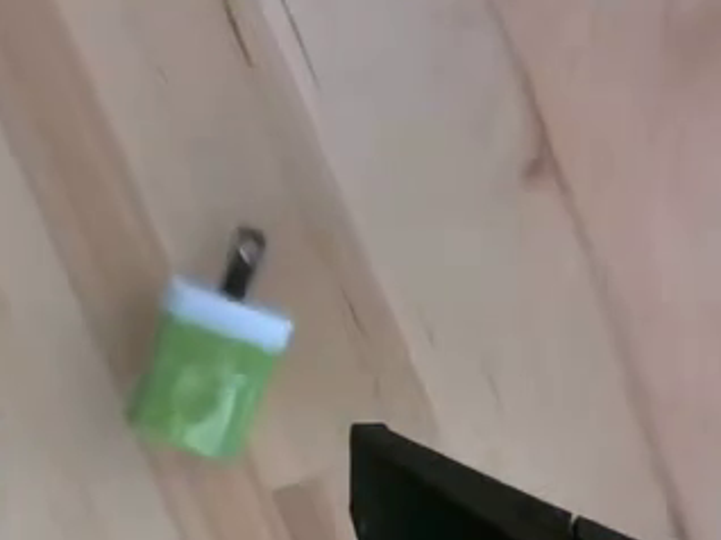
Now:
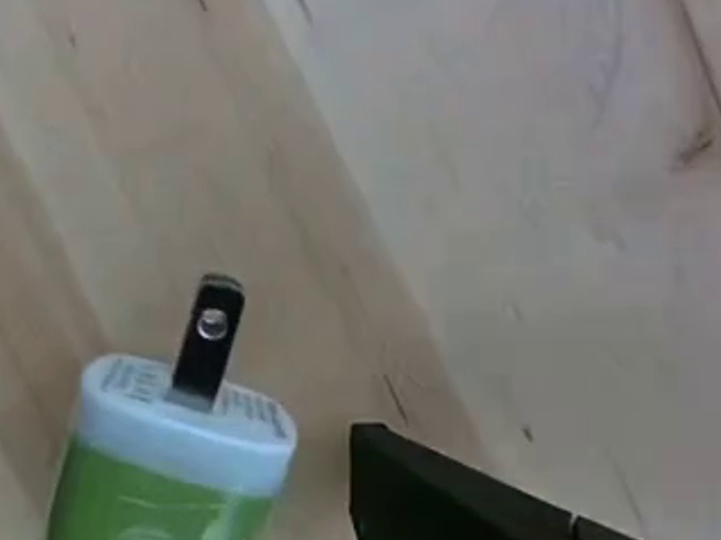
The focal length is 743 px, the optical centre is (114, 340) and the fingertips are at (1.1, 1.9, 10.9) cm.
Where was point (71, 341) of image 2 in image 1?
[147, 268]
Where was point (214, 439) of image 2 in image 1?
[247, 314]
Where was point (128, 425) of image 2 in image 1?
[199, 304]
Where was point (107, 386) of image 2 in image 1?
[185, 284]
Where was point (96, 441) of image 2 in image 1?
[179, 312]
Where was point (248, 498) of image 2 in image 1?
[264, 353]
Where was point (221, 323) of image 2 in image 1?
[253, 251]
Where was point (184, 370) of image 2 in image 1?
[229, 282]
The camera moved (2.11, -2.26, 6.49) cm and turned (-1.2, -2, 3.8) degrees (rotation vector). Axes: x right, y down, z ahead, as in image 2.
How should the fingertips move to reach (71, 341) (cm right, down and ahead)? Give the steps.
In image 1: (147, 268)
Lens distortion: small
Corrected for the turn = (147, 268) rotated by (1.2, 2, -3.8) degrees = (168, 249)
Parallax in x = 168 − 71 = 97 px
Pixels from centre = 168 − 114 = 54 px
Depth = (focal length × move right − pixels from centre × move ahead) ÷ parallax = (743 × 2.11 − 54 × 6.49) ÷ 97 = (1567.73 − 350.46) ÷ 97 = 1217.27 ÷ 97 = 12.5 cm
Right of the camera = (x − centre x) × depth ÷ focal length = (71 − 114) × 12.5 ÷ 743 = -0.7 cm
Down from the camera = (y − centre y) × depth ÷ focal length = (341 − 340) × 12.5 ÷ 743 = 0.0 cm
From the fingertips = (right, down, depth) − fingertips = (-0.7, 0.0, 12.5) − (1.1, 1.9, 10.9) = (-1.8, -1.9, 1.6) cm
Between the fingers? no
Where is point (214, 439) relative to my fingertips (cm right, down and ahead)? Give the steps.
In image 1: (247, 314)
Lens distortion: small
Corrected for the turn = (247, 314) rotated by (1.2, 2, -3.8) degrees = (272, 288)
Parallax in y = 288 − 439 = -151 px
Pixels from centre = 288 − 340 = -52 px
Depth = (focal length × move down − pixels from centre × move ahead) ÷ parallax = (743 × (-2.26) − (-52) × 6.49) ÷ (-151) = (-1679.18 − (-337.48)) ÷ (-151) = -1341.7 ÷ (-151) = 8.9 cm
Right of the camera = (x − centre x) × depth ÷ focal length = (214 − 114) × 8.9 ÷ 743 = 1.2 cm
Down from the camera = (y − centre y) × depth ÷ focal length = (439 − 340) × 8.9 ÷ 743 = 1.2 cm
From the fingertips = (right, down, depth) − fingertips = (1.2, 1.2, 8.9) − (1.1, 1.9, 10.9) = (0.1, -0.7, -2.0) cm
Between the fingers? maybe
